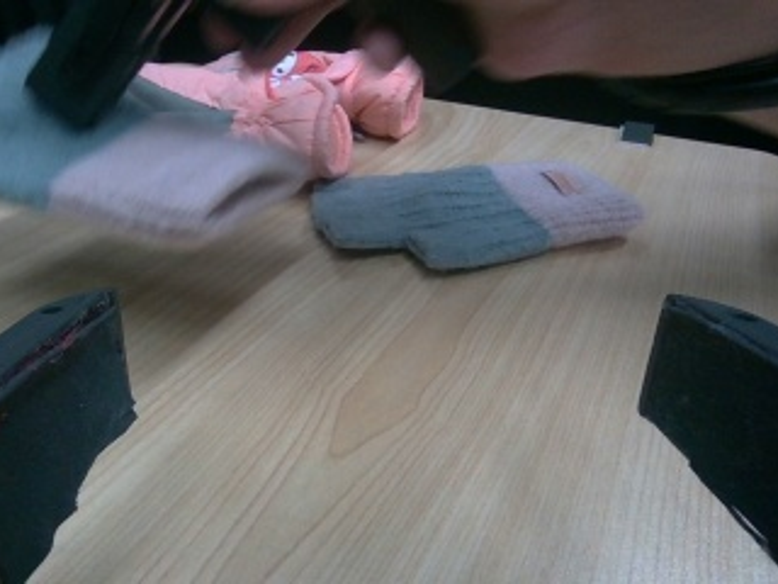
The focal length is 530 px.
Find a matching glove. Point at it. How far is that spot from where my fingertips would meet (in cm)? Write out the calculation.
Where the fingertips would meet: at (380, 327), depth ≈ 11.4 cm
Matching glove: at (477, 217), depth ≈ 26.6 cm
Forward = object depth - fingertip depth = 26.6 - 11.4 = 15.2 cm
Right of the fingertips ≈ 6.2 cm
Down from the fingertips ≈ -4.5 cm
Distance = √(forward² + right² + down²) = √(15.2² + 6.2² + (-4.5)²) = 17.0 cm
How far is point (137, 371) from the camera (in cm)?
19.1
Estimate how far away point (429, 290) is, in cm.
23.1
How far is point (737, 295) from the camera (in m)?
0.227
